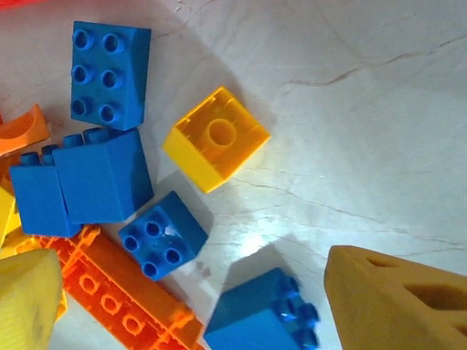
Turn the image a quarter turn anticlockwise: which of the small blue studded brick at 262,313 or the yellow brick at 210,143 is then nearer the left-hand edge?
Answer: The yellow brick.
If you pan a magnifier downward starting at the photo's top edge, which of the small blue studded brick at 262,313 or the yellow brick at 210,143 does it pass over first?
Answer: The yellow brick.
